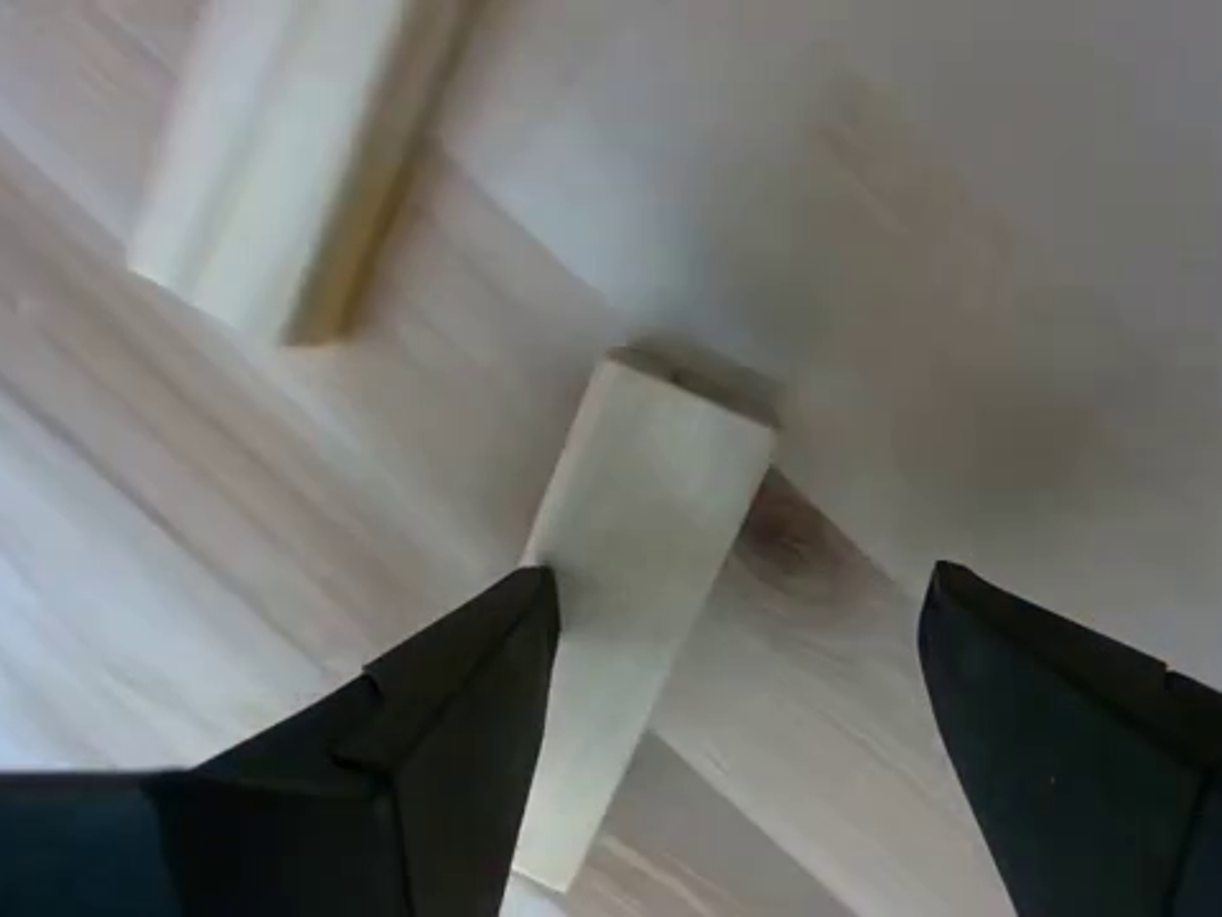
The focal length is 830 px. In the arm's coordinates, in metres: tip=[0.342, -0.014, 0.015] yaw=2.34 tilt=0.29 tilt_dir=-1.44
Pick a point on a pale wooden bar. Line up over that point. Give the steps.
Pale wooden bar: pixel (635, 551)
Spot straight below the gripper: (740, 588)
Offset right in the picture ≈ -0.013 m
Offset up in the picture ≈ 0.008 m
Picture right, in the arm's axes = (cos(yaw), sin(yaw)) = (cos(2.34), sin(2.34)) = (-0.696, 0.718)
Picture up, in the arm's axes = (-sin(yaw), cos(yaw)) = (-0.718, -0.696)
Move = offset right * picture right + offset up * picture up = -0.013 * (-0.696, 0.718) + 0.008 * (-0.718, -0.696) = (0.003, -0.015) m
Target = tip + move = (0.342, -0.014) + (0.003, -0.015) = (0.345, -0.029) m
Distance to move = sqrt(0.003^2 + (-0.015)^2) = 0.015 m
Lined up already (within 0.02 m)? 0.015 < 0.02, so yes
